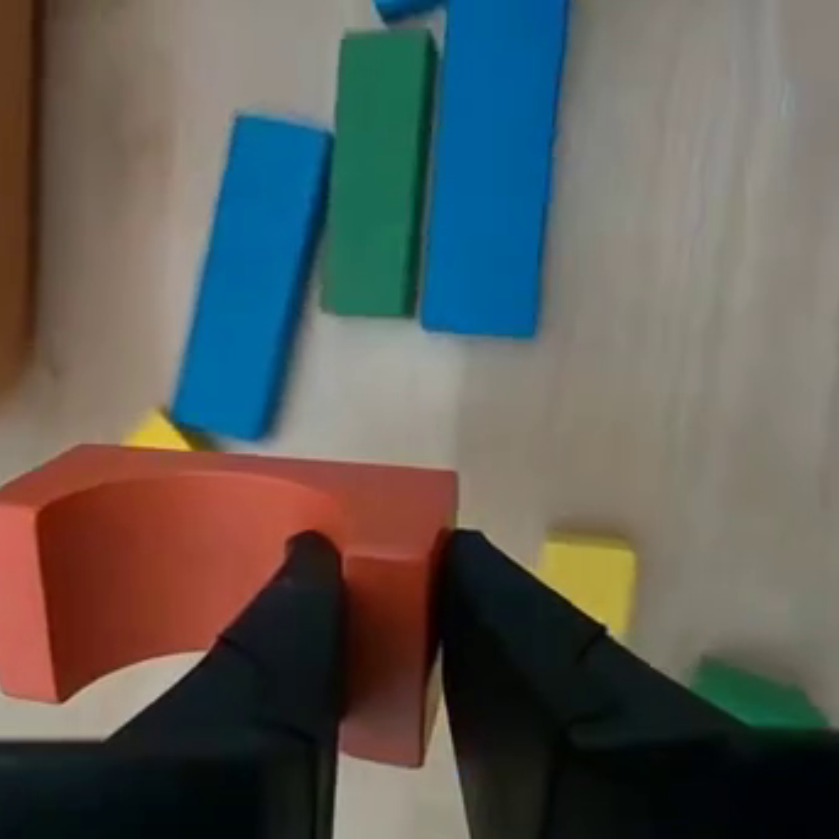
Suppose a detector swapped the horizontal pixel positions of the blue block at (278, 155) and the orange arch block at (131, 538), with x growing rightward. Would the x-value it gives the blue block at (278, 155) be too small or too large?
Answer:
too small
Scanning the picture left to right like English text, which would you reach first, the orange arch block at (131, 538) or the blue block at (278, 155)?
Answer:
the orange arch block
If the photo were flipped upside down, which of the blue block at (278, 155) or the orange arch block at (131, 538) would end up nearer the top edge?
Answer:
the orange arch block
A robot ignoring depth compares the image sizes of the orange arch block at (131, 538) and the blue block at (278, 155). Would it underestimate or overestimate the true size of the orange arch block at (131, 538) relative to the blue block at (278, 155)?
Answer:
overestimate
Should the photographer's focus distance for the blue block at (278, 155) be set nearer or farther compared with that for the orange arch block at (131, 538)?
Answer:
farther
